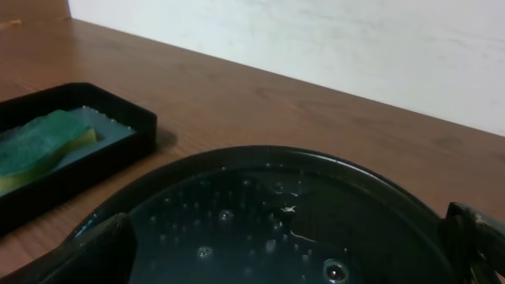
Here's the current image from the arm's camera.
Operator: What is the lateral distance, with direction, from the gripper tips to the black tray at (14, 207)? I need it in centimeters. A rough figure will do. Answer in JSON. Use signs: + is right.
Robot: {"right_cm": -23}
